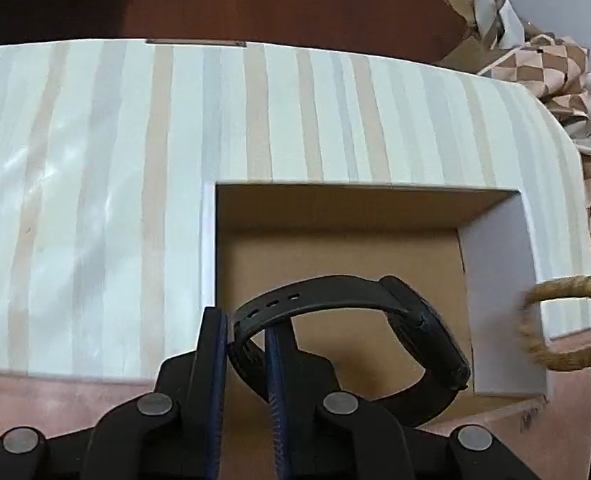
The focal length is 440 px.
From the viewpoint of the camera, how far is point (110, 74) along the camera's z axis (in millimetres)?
261

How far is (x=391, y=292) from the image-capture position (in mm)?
123

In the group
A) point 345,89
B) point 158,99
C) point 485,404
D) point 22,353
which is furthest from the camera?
point 345,89

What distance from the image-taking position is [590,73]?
75.6 centimetres

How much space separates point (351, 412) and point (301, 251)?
0.592 ft

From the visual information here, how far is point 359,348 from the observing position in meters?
0.247

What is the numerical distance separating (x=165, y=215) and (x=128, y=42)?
0.442ft

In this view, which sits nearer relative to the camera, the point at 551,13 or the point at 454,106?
the point at 454,106

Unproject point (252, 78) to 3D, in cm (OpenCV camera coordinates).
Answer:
(-2.8, -11.1, 28.4)

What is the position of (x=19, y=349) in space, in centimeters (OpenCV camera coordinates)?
(-15.3, 6.6, 20.5)

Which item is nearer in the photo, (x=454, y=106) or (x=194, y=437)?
(x=194, y=437)

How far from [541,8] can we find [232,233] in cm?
106.9

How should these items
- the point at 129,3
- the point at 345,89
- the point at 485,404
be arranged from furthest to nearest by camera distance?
the point at 129,3 > the point at 345,89 > the point at 485,404

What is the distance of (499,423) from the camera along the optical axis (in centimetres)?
26.1

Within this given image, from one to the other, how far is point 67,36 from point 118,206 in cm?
72.3

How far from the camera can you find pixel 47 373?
0.207 m

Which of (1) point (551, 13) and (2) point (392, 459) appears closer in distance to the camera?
(2) point (392, 459)

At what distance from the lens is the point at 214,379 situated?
9.6cm

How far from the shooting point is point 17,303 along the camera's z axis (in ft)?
0.693

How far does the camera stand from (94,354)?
0.709 feet

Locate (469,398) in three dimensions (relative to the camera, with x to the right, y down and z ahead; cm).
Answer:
(11.3, 10.2, 25.0)

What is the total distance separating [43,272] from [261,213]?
13.0cm

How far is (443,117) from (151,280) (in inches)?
9.46
